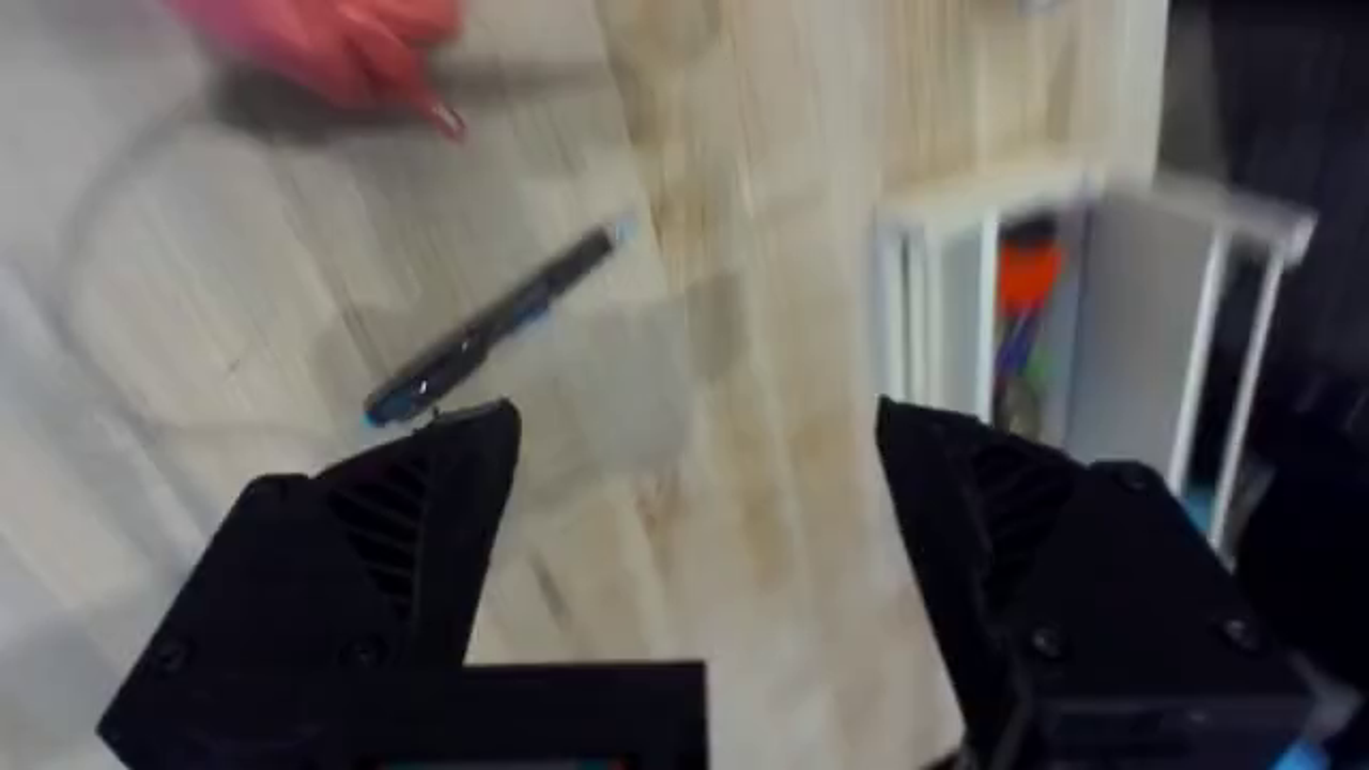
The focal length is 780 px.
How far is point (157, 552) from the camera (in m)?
0.325
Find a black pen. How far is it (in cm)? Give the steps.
Position in the image: (497, 321)
Endpoints: (369, 427), (617, 218)
Size in pixels = √((617 − 369)² + (427 − 218)²) = 324 px
Actual size ≈ 14.0 cm
Distance from the camera = focal length × actual size / size in pixels = 780 × 14.0 / 324 = 33.7 cm
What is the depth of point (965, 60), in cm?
38.8
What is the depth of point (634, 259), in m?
0.358
